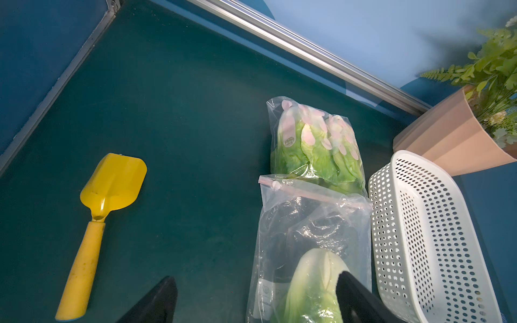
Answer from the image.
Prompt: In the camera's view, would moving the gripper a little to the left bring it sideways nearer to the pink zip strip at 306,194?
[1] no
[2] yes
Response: 1

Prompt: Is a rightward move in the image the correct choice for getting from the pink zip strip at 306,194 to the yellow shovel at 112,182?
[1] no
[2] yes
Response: 1

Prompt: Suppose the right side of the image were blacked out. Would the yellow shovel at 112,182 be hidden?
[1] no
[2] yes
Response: 1

